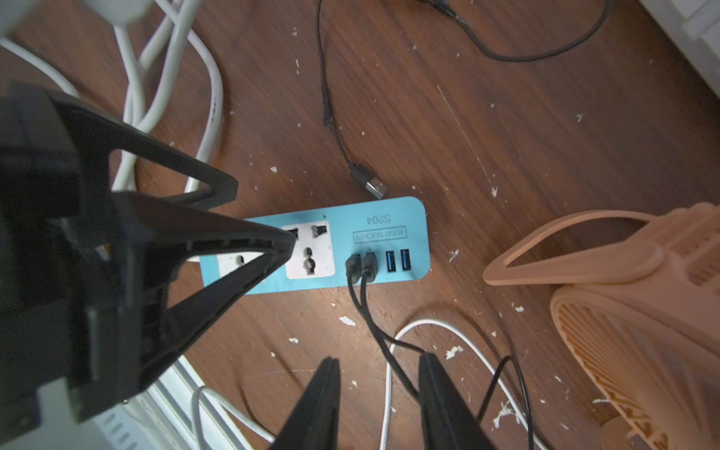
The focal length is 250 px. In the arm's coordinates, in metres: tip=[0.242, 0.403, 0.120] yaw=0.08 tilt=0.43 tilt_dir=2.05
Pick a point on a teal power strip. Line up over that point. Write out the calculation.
Teal power strip: pixel (383, 227)
Spot straight below the gripper: (390, 289)
Offset right in the picture ≈ 0.000 m
Offset up in the picture ≈ 0.047 m
Picture right, in the arm's axes = (cos(yaw), sin(yaw)) = (cos(0.08), sin(0.08)) = (0.997, 0.080)
Picture up, in the arm's axes = (-sin(yaw), cos(yaw)) = (-0.080, 0.997)
Move = offset right × picture right + offset up × picture up = 0.000 × (0.997, 0.080) + 0.047 × (-0.080, 0.997) = (-0.004, 0.047) m
New position = tip + move = (0.242, 0.403) + (-0.004, 0.047) = (0.238, 0.450) m
Distance to move = √((-0.004)² + 0.047²) = 0.047 m
Already lined up (within 0.02 m)? 0.047 ≥ 0.02, so no
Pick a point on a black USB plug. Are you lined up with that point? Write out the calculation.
Black USB plug: pixel (363, 175)
Spot straight below the gripper: (390, 289)
Offset right in the picture ≈ -0.019 m
Offset up in the picture ≈ 0.079 m
Picture right, in the arm's axes = (cos(yaw), sin(yaw)) = (cos(0.08), sin(0.08)) = (0.997, 0.080)
Picture up, in the arm's axes = (-sin(yaw), cos(yaw)) = (-0.080, 0.997)
Move = offset right × picture right + offset up × picture up = -0.019 × (0.997, 0.080) + 0.079 × (-0.080, 0.997) = (-0.025, 0.077) m
New position = tip + move = (0.242, 0.403) + (-0.025, 0.077) = (0.217, 0.480) m
Distance to move = √((-0.025)² + 0.077²) = 0.081 m
Lined up (within 0.02 m)? 0.081 ≥ 0.02, so no
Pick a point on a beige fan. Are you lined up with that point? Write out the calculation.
Beige fan: pixel (636, 303)
Spot straight below the gripper: (390, 289)
Offset right in the picture ≈ 0.091 m
Offset up in the picture ≈ 0.028 m, after correcting for the viewing angle (in raw pixels, the point is below the landing spot)
Picture right, in the arm's axes = (cos(yaw), sin(yaw)) = (cos(0.08), sin(0.08)) = (0.997, 0.080)
Picture up, in the arm's axes = (-sin(yaw), cos(yaw)) = (-0.080, 0.997)
Move = offset right × picture right + offset up × picture up = 0.091 × (0.997, 0.080) + 0.028 × (-0.080, 0.997) = (0.088, 0.035) m
New position = tip + move = (0.242, 0.403) + (0.088, 0.035) = (0.330, 0.438) m
Distance to move = √(0.088² + 0.035²) = 0.095 m
Lined up (within 0.02 m)? 0.095 ≥ 0.02, so no
